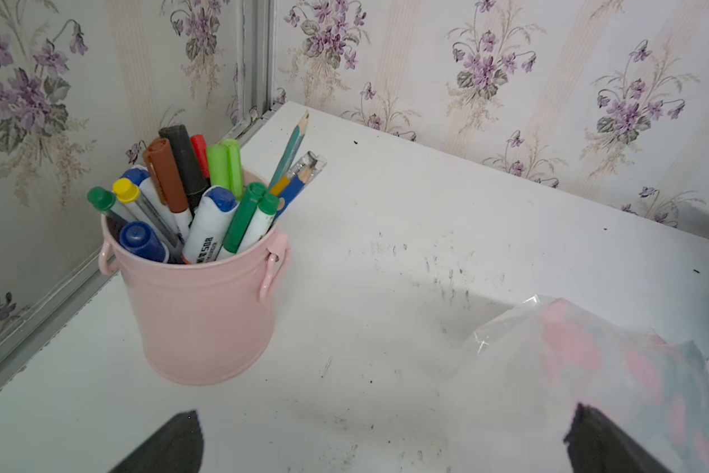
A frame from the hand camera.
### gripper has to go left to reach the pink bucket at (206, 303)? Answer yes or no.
yes

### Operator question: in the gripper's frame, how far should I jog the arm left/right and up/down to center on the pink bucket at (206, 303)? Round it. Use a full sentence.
The sideways and vertical offset from the gripper's axis to the pink bucket at (206, 303) is 0.10 m to the left and 0.05 m down.

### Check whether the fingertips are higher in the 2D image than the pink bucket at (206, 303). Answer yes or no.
No.

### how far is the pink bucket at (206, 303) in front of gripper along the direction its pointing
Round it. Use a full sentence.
The approach depth from the fingertips to the pink bucket at (206, 303) is about 0.11 m.

